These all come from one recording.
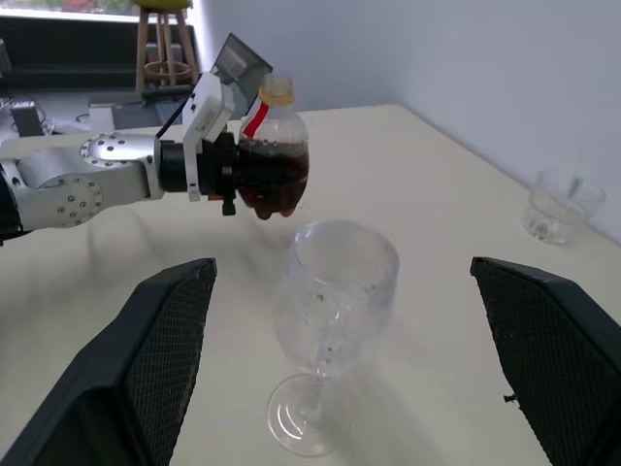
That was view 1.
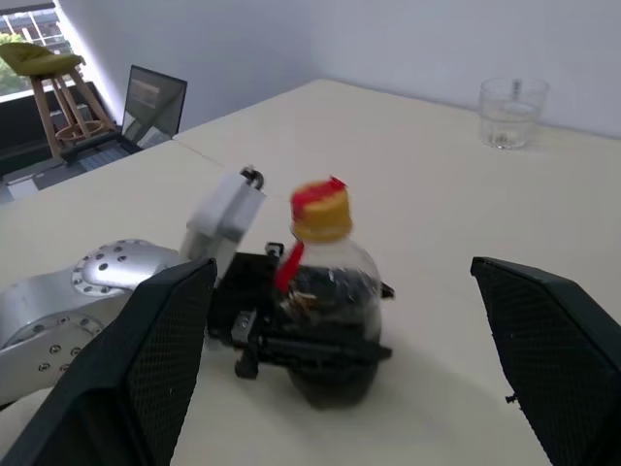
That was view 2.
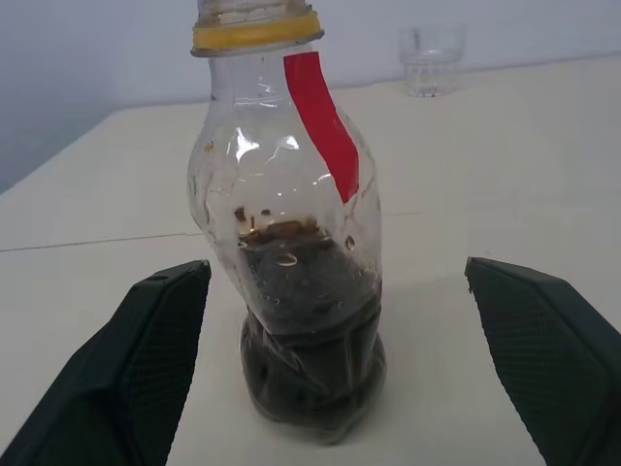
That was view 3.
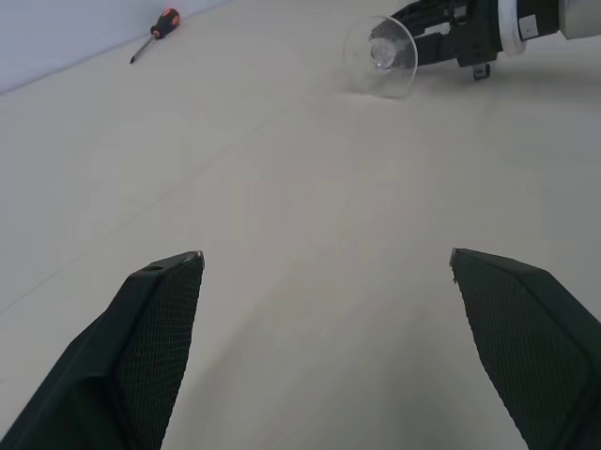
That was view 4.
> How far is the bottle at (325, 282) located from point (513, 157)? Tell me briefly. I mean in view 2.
Estimated: 43.2 centimeters.
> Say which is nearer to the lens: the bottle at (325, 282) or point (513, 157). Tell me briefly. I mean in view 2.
The bottle at (325, 282) is closer.
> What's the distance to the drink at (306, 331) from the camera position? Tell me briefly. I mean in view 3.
That's 11.9 centimeters.
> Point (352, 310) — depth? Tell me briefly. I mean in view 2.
Point (352, 310) sits about 21.7 centimeters away.
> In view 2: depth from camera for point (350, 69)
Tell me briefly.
Around 81.3 centimeters.
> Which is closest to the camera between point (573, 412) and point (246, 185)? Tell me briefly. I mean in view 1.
Point (573, 412), by the look of it.
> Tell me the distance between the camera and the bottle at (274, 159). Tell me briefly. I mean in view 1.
I'd estimate 36.4 centimeters.
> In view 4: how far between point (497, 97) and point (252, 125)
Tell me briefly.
That's roughly 21.0 centimeters.
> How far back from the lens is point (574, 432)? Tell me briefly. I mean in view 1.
6.5 centimeters.
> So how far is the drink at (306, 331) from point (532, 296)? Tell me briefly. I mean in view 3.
roughly 6.6 centimeters
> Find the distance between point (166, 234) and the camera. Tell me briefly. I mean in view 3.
Around 31.0 centimeters.
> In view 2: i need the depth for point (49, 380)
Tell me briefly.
Looks like 22.5 centimeters.
